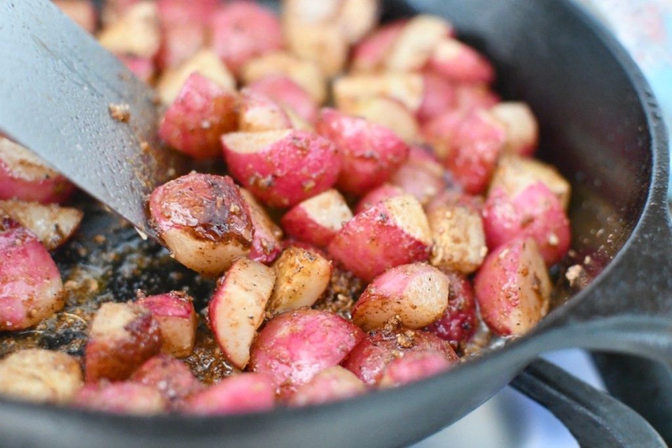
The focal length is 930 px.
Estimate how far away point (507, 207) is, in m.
0.238
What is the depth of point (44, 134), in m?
0.197
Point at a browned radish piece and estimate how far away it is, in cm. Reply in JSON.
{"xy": [282, 164], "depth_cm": 22.4}
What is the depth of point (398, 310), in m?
0.207
